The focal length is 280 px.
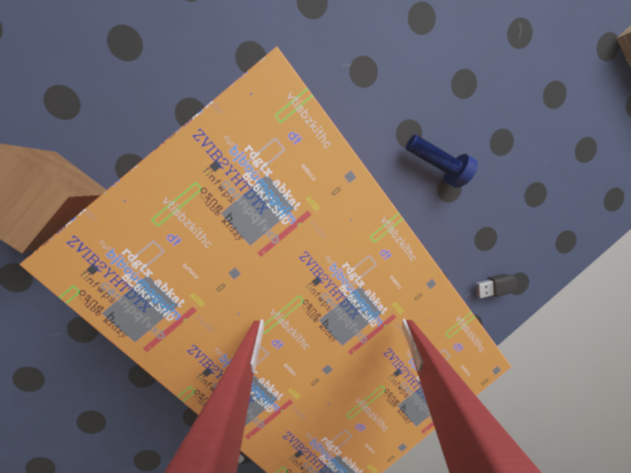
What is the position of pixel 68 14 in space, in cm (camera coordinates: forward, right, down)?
(16.4, -14.4, -13.0)

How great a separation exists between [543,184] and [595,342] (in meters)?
1.33

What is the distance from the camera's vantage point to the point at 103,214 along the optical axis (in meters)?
0.12

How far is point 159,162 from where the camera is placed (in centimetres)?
12.1

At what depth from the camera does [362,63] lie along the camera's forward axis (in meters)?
0.19

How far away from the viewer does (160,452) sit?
223 millimetres

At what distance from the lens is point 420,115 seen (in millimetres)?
202

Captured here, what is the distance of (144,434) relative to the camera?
21.8 centimetres

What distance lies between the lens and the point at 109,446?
21.6 cm

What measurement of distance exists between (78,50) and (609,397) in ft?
6.03

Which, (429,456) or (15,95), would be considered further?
(429,456)

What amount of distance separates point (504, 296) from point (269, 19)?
0.28 m

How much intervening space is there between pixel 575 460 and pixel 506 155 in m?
1.70

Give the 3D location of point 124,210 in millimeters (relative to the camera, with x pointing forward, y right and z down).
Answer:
(123, -83, -11)

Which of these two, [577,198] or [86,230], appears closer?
[86,230]

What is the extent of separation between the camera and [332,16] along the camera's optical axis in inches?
7.21

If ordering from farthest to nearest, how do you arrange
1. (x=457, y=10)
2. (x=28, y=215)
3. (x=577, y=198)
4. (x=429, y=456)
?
(x=429, y=456) > (x=577, y=198) > (x=457, y=10) > (x=28, y=215)

